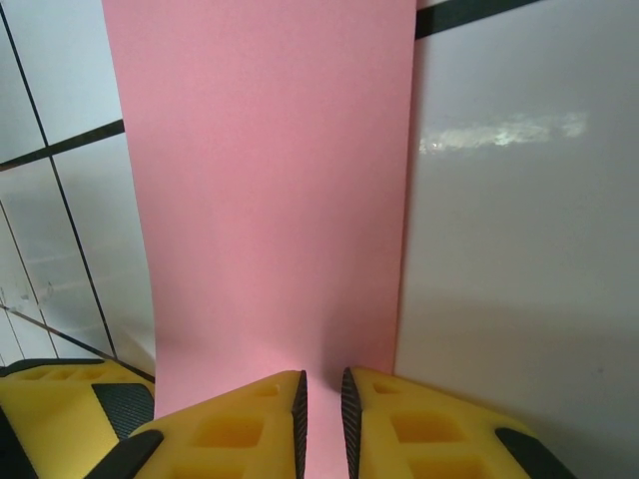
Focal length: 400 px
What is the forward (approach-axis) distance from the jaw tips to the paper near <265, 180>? The paper near <265, 180> is 20 millimetres ahead.
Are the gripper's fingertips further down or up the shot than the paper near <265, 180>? In the shot, the gripper's fingertips appear further down.
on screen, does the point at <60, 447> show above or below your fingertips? In the image, the point at <60, 447> is below the fingertips.
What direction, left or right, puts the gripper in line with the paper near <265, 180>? From what I can see, left.
